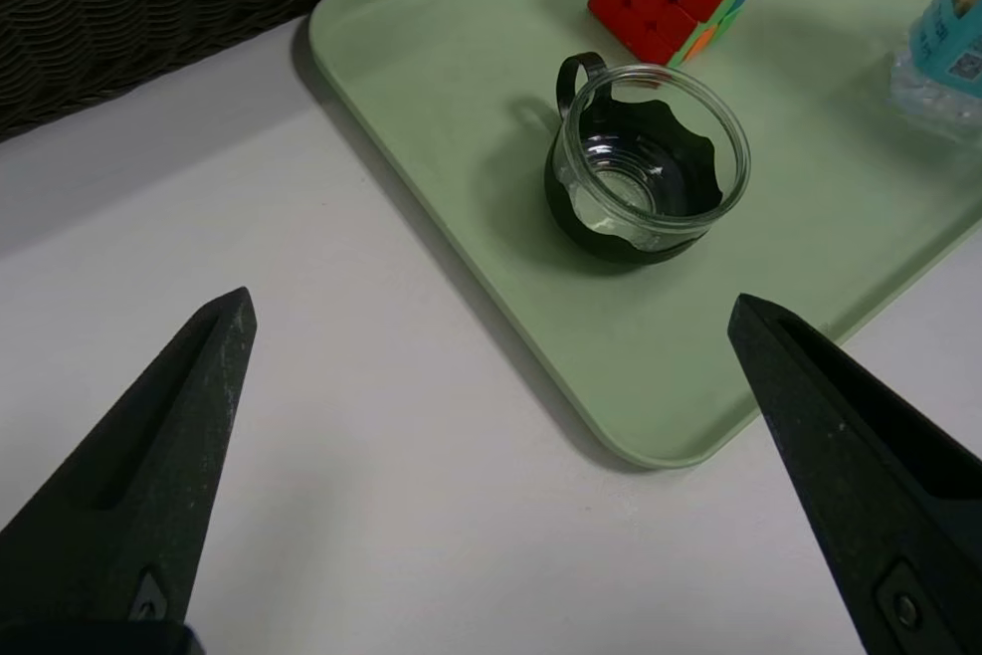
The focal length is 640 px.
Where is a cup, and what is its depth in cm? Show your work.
Pixel: (647, 173)
Endpoints: (635, 264), (661, 66)
Apparent size = √((661 - 635)² + (264 - 66)²) = 200 px
Actual size ≈ 8.2 cm
Depth = focal length · actual size / apparent size = 640 · 8.2 / 200 = 26.2 cm
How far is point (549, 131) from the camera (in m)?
0.306
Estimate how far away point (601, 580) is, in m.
0.239
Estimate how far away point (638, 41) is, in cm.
32.4
